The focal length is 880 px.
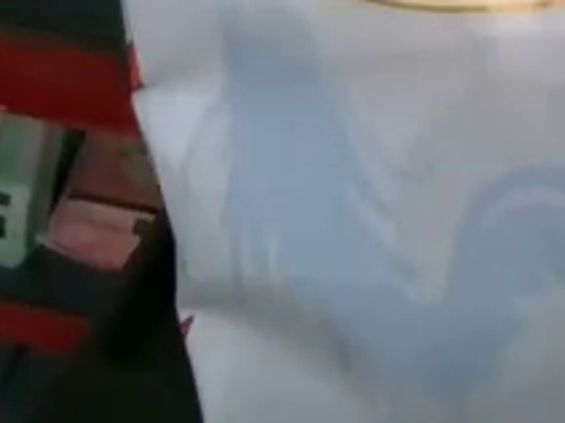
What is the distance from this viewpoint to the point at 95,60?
1.284ft

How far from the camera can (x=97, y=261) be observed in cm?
79.9

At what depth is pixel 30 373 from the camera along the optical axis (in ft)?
3.896

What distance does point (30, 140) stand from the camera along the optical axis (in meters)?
0.786
